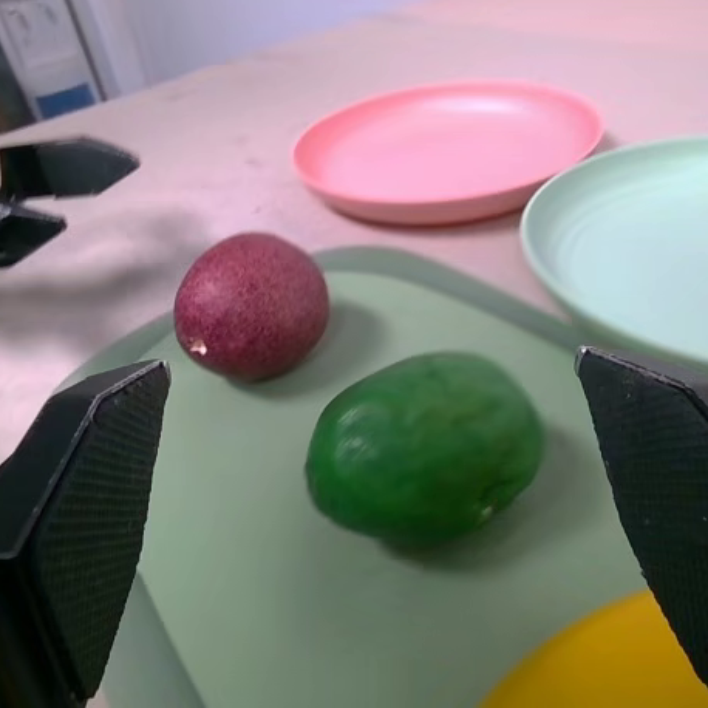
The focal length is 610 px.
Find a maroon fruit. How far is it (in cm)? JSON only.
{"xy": [251, 306], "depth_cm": 23.0}
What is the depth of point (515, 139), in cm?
39.9
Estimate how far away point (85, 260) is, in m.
0.39
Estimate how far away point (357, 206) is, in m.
0.35
